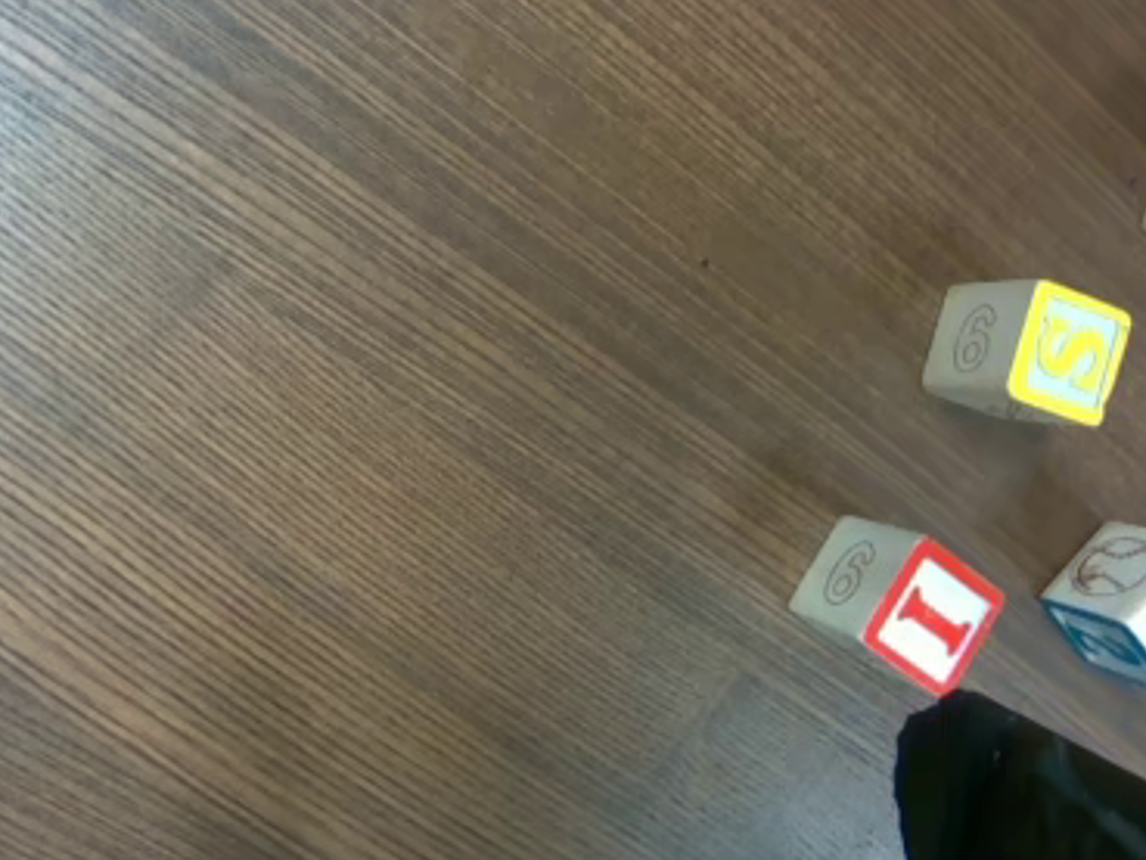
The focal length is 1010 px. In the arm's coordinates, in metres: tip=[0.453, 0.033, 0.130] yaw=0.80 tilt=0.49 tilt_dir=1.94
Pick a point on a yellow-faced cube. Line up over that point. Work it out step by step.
Yellow-faced cube: pixel (1029, 352)
Where the gripper would land: (302, 524)
Error right in the image ≈ 0.170 m
Error up in the image ≈ 0.042 m
Image right, in the arm's axes = (cos(yaw), sin(yaw)) = (cos(0.80), sin(0.80)) = (0.697, 0.717)
Image up, in the arm's axes = (-sin(yaw), cos(yaw)) = (-0.717, 0.697)
Move = error right × image right + error up × image up = 0.170 × (0.697, 0.717) + 0.042 × (-0.717, 0.697) = (0.088, 0.151) m
New position = tip + move = (0.453, 0.033) + (0.088, 0.151) = (0.541, 0.184) m
Length of the move = √(0.088² + 0.151²) = 0.175 m
Lined up before the move (within 0.02 m)? 0.175 ≥ 0.02, so no
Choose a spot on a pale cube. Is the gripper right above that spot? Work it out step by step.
Pale cube: pixel (1144, 603)
Where the gripper would land: (302, 524)
Error right in the image ≈ 0.210 m
Error up in the image ≈ -0.021 m
Image right, in the arm's axes = (cos(yaw), sin(yaw)) = (cos(0.80), sin(0.80)) = (0.697, 0.717)
Image up, in the arm's axes = (-sin(yaw), cos(yaw)) = (-0.717, 0.697)
Move = error right × image right + error up × image up = 0.210 × (0.697, 0.717) + (-0.021) × (-0.717, 0.697) = (0.161, 0.136) m
New position = tip + move = (0.453, 0.033) + (0.161, 0.136) = (0.614, 0.169) m
Length of the move = √(0.161² + 0.136²) = 0.211 m
Lined up (within 0.02 m)? 0.211 ≥ 0.02, so no
